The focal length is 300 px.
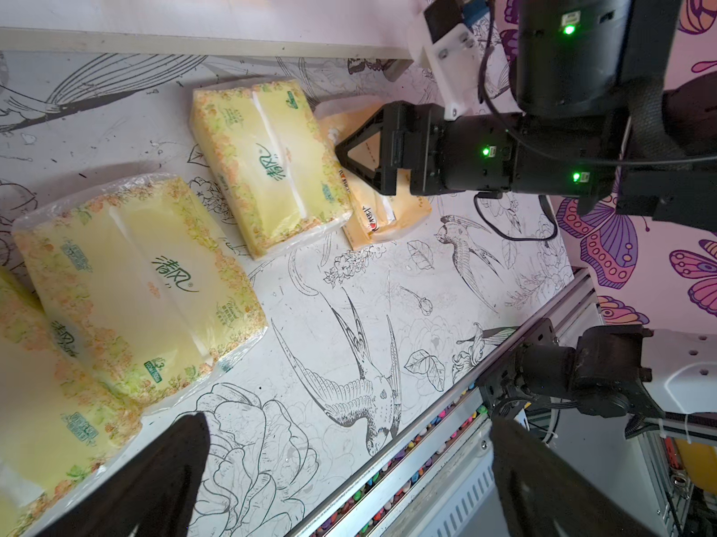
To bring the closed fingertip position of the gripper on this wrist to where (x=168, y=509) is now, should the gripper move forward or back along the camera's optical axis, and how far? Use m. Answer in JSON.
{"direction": "back", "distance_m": 0.017}

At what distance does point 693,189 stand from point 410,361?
0.253 m

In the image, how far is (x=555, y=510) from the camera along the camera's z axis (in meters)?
0.072

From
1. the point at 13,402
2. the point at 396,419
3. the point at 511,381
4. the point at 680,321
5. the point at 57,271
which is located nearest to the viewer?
the point at 13,402

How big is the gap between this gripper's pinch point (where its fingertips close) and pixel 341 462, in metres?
0.218

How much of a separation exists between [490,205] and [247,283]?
1.274ft

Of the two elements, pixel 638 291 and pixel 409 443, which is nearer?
pixel 409 443

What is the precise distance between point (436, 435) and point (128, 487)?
0.338 m

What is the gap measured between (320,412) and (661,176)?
0.282m

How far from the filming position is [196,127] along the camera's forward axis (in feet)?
0.748

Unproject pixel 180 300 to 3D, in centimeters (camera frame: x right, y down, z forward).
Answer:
(-11.7, 2.0, 19.6)

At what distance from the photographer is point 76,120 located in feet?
0.677

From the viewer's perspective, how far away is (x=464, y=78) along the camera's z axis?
0.242m

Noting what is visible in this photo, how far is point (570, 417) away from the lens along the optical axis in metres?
0.489

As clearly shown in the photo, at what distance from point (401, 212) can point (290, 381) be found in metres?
0.187

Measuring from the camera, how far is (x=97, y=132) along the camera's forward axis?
0.212 m

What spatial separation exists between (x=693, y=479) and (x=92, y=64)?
1.146 metres

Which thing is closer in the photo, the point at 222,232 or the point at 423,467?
the point at 222,232

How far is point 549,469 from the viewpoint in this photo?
0.074 meters

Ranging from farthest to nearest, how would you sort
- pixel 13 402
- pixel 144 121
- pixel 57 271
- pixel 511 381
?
pixel 511 381 > pixel 144 121 > pixel 57 271 > pixel 13 402

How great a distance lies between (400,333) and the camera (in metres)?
0.337

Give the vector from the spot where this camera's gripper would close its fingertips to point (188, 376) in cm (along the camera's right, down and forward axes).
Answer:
(-10.7, 1.6, 9.6)

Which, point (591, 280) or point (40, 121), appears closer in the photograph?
point (40, 121)

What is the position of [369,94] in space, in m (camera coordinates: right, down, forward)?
(0.013, -0.197, 0.362)

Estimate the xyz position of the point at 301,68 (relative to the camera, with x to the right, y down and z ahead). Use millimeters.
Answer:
(-60, -198, 314)

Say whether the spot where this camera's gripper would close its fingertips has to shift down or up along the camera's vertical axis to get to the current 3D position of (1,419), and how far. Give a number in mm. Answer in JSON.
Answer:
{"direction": "down", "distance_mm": 19}

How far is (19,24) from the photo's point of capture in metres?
0.148
